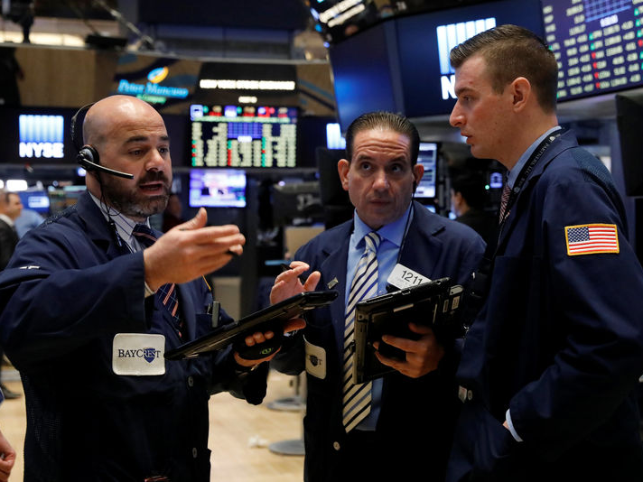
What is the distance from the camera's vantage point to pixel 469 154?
495 cm

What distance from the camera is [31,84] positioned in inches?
365

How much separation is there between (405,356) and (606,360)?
66 centimetres

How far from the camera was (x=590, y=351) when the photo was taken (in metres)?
1.49

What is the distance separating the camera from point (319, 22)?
4.90 metres

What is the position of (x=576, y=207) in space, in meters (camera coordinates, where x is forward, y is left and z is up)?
(1.59, -0.55, 0.07)

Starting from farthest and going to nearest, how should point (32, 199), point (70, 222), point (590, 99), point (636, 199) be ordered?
point (32, 199)
point (590, 99)
point (636, 199)
point (70, 222)

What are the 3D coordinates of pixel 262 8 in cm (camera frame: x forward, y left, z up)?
(1580, 125, 493)

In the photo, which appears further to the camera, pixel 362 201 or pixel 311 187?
pixel 311 187

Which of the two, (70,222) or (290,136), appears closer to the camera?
(70,222)

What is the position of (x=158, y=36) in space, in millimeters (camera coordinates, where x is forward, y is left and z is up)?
(15895, 3469, 4354)

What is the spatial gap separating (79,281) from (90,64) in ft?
28.2

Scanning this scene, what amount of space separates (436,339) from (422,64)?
2627mm

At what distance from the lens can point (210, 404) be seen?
742 centimetres

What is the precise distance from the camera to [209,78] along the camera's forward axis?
9909 millimetres

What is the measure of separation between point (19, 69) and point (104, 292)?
8.67 m

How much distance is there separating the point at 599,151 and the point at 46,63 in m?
6.84

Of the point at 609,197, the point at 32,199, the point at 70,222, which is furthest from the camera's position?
the point at 32,199

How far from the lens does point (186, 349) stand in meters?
1.73

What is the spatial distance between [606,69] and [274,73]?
684cm

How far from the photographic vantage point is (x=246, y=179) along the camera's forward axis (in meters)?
9.90

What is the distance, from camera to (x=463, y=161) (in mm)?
4837

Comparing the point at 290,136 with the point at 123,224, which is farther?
the point at 290,136
